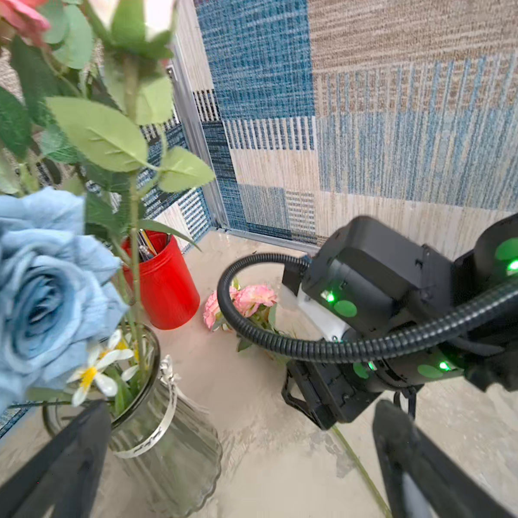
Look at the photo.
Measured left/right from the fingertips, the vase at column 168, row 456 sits 2.7 inches to the left.
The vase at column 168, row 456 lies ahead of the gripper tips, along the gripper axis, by 3.8 inches.
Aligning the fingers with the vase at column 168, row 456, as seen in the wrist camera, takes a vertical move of 7.6 inches down.
